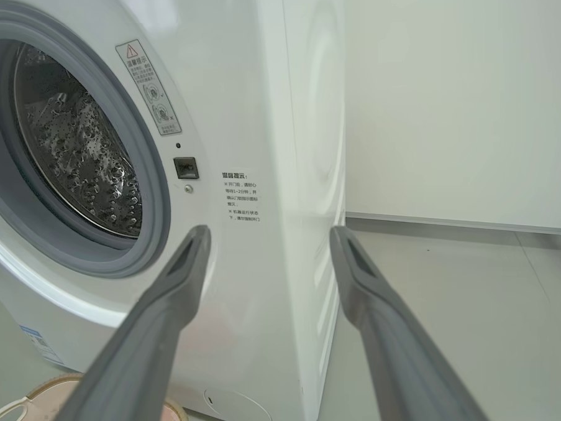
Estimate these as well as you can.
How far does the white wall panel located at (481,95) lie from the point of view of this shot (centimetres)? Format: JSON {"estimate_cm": 73.5}
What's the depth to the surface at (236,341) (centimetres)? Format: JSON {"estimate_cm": 36.4}
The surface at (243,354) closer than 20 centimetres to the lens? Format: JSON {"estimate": false}
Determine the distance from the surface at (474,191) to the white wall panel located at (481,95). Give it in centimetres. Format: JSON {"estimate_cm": 23.9}
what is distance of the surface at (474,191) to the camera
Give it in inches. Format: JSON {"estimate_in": 33.0}
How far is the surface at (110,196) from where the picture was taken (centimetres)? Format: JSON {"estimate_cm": 45.1}
